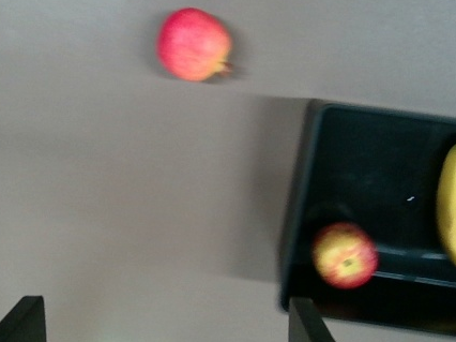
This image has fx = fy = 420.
Q1. Work out how far the apple seen at 345,253 is from the camera's viewpoint. Tell me briefly.
A1. Roughly 0.480 m from the viewpoint.

Q2. With respect to the gripper, is the apple seen at 345,253 located on the left or on the right? Tell me briefly.
A2. Hmm, right.

